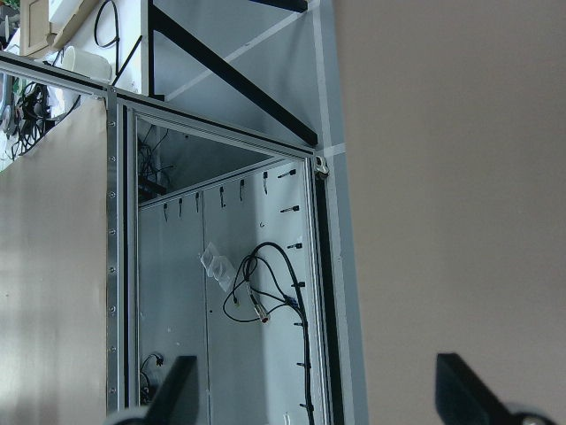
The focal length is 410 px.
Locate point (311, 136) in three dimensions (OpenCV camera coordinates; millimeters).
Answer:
(92, -254, 1339)

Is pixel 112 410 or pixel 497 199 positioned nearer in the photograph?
pixel 497 199

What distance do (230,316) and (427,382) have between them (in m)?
1.146

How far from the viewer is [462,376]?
12.2cm

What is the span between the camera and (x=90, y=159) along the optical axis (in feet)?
2.910

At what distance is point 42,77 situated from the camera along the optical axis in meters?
0.778

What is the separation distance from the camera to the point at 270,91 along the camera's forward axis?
1468mm

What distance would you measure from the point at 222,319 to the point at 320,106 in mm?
826

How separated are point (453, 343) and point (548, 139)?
0.202 meters

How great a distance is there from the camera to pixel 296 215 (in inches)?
51.56

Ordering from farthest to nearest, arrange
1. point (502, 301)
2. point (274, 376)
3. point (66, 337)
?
point (274, 376), point (66, 337), point (502, 301)

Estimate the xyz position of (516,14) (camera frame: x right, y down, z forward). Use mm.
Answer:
(219, -188, 385)

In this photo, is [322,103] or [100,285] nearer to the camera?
[100,285]

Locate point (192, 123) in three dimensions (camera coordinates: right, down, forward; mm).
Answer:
(-222, -223, 1005)

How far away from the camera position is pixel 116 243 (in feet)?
2.735

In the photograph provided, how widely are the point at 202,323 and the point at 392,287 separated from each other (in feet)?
4.067

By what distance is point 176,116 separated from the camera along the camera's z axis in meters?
0.974

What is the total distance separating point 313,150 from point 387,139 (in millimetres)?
886

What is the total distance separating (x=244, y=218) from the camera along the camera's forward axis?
1.455 m

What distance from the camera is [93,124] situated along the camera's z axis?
0.885m

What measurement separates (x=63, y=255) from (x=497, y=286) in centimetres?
90.8

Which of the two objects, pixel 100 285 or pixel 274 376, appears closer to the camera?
pixel 100 285

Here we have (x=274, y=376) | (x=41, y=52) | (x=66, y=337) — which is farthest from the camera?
(x=274, y=376)
